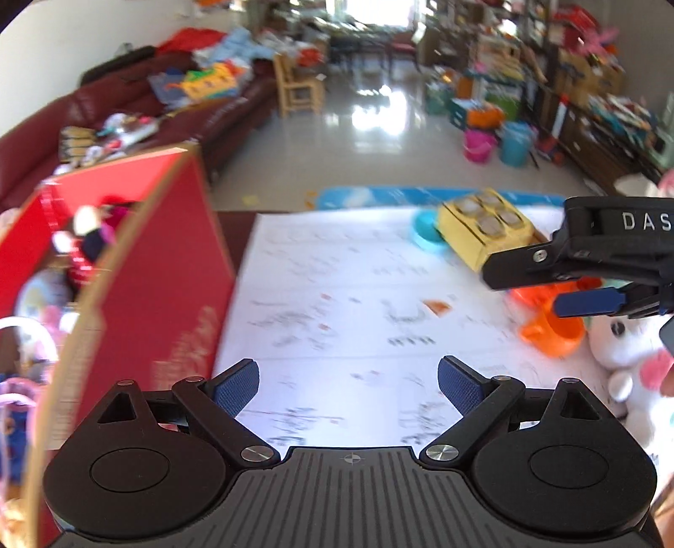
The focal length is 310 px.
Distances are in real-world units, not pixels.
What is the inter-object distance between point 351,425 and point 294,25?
486.0cm

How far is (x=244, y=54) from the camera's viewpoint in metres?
1.87

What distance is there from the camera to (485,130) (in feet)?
6.59

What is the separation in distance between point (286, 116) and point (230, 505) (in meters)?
2.79

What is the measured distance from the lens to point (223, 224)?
1.886 ft

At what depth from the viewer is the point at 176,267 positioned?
0.890ft

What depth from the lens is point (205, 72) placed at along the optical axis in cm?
147.3

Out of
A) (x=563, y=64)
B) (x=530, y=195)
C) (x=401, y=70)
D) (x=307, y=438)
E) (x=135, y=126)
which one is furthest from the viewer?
(x=401, y=70)

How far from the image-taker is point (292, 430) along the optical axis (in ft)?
0.99

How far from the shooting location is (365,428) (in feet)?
0.99

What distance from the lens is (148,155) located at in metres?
0.27

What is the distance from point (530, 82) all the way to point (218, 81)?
245.2 centimetres

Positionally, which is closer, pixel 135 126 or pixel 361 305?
pixel 361 305

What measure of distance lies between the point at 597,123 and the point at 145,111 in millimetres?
2762

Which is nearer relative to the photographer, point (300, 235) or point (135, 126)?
point (300, 235)

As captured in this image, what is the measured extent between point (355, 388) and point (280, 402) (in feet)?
0.27

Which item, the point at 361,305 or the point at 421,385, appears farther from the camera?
the point at 361,305

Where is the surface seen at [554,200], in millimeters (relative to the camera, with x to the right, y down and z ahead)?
(461, -196, 589)

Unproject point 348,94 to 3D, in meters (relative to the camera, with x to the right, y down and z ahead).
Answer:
(-0.025, -2.057, 2.928)

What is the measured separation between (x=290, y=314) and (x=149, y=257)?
0.21m

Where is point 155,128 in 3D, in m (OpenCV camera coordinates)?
(-0.962, -0.781, 1.193)

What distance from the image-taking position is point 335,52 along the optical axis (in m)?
3.55

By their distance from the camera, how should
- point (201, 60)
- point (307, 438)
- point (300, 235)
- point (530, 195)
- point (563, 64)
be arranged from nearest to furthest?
1. point (307, 438)
2. point (300, 235)
3. point (530, 195)
4. point (563, 64)
5. point (201, 60)
